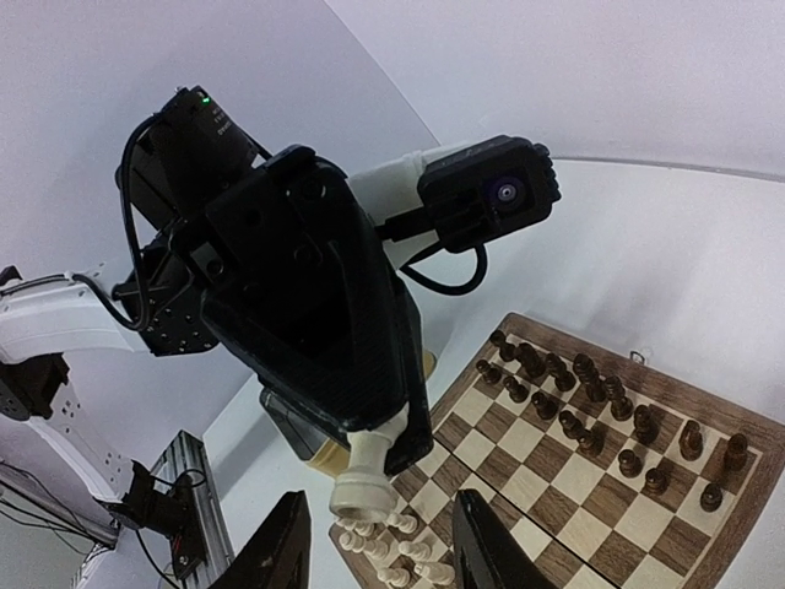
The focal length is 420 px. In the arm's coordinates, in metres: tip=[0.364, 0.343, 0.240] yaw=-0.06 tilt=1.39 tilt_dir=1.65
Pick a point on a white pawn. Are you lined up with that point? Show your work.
White pawn: pixel (439, 573)
Where the gripper would land, going straight down: (380, 510)
Offset right in the picture ≈ -0.107 m (measured parallel to the ground, though from here the point appears right of the landing spot)
Offset up in the picture ≈ 0.037 m (measured parallel to the ground, though from here the point appears below the landing spot)
Picture right, in the arm's axes = (cos(yaw), sin(yaw)) = (cos(-0.06), sin(-0.06)) = (0.998, -0.060)
Picture up, in the arm's axes = (-sin(yaw), cos(yaw)) = (0.060, 0.998)
Move = offset right × picture right + offset up × picture up = -0.107 × (0.998, -0.060) + 0.037 × (0.060, 0.998) = (-0.105, 0.043) m
Target = tip + move = (0.364, 0.343) + (-0.105, 0.043) = (0.259, 0.386) m
Distance to move = √((-0.105)² + 0.043²) = 0.113 m
Lined up (within 0.02 m)? 0.113 ≥ 0.02, so no
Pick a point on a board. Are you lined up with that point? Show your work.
Board: pixel (586, 522)
Where the gripper would land, going straight down: (380, 510)
Offset right in the picture ≈ 0.009 m
Offset up in the picture ≈ 0.045 m (measured parallel to the ground, though from here the point appears below the landing spot)
Picture right, in the arm's axes = (cos(yaw), sin(yaw)) = (cos(-0.06), sin(-0.06)) = (0.998, -0.060)
Picture up, in the arm's axes = (-sin(yaw), cos(yaw)) = (0.060, 0.998)
Move = offset right × picture right + offset up × picture up = 0.009 × (0.998, -0.060) + 0.045 × (0.060, 0.998) = (0.012, 0.044) m
Target = tip + move = (0.364, 0.343) + (0.012, 0.044) = (0.376, 0.387) m
Distance to move = √(0.012² + 0.044²) = 0.046 m
Lined up (within 0.02 m)? 0.046 ≥ 0.02, so no
